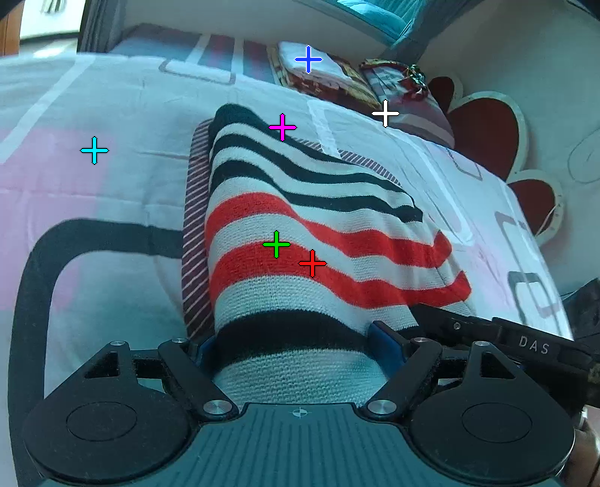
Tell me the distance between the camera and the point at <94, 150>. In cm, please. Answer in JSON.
{"result_cm": 15.9}
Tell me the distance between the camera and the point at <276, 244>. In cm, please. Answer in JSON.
{"result_cm": 12.5}
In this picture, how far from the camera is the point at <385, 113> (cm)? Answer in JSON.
{"result_cm": 121.4}
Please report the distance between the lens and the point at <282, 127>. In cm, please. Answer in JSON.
{"result_cm": 29.0}
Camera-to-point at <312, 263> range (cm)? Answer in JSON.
{"result_cm": 12.9}
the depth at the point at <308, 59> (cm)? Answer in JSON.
{"result_cm": 104.7}
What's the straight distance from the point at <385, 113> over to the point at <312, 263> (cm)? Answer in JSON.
{"result_cm": 136.7}
